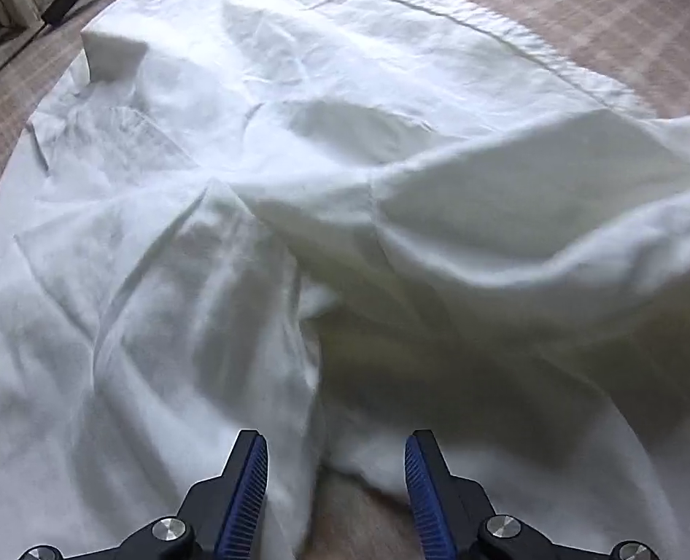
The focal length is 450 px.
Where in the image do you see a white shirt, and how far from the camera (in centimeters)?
[213, 209], 14.5 centimeters

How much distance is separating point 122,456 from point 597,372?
172mm

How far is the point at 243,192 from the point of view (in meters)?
0.146

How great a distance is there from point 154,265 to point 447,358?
10.6 centimetres

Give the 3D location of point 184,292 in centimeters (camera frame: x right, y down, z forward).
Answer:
(-5.2, 0.3, 13.8)

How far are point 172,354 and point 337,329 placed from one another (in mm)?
57

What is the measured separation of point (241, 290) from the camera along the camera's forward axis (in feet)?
0.462

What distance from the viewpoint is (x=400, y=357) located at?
15.6 cm

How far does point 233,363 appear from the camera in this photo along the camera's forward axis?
13.7 centimetres

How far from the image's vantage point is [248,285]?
14.2 cm

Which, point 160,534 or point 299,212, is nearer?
point 160,534

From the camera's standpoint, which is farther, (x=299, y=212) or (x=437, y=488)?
(x=299, y=212)

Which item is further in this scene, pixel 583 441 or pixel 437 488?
pixel 583 441

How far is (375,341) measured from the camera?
0.156m

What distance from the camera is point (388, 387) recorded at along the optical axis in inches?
6.13

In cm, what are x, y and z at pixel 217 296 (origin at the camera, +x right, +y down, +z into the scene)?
(-4.0, 0.5, 13.8)

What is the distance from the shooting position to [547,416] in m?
0.147
